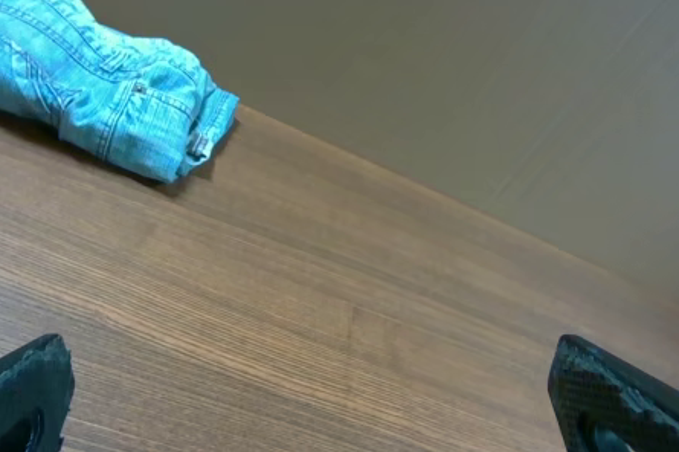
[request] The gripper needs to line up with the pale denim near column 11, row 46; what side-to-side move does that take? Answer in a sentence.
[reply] The side-to-side move that centers the gripper on the pale denim near column 11, row 46 is 233 millimetres left.
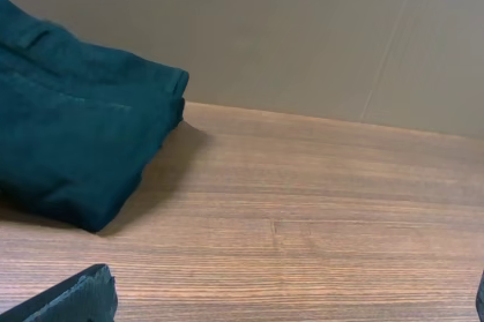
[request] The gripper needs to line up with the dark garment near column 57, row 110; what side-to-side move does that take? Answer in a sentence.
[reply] The side-to-side move that centers the gripper on the dark garment near column 57, row 110 is 228 millimetres left.
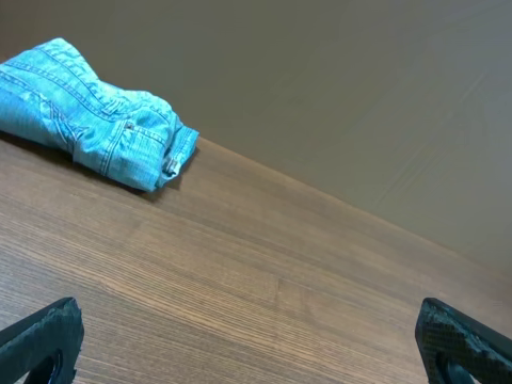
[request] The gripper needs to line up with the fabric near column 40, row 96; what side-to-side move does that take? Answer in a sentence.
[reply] The side-to-side move that centers the gripper on the fabric near column 40, row 96 is 234 millimetres left.
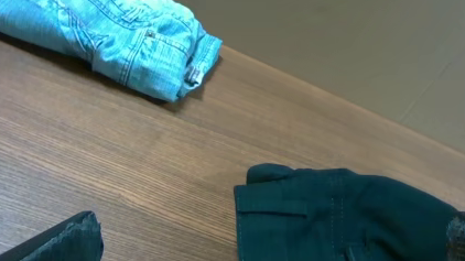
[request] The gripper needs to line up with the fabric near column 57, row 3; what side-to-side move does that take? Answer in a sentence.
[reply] The side-to-side move that centers the gripper on the fabric near column 57, row 3 is 233 millimetres left.
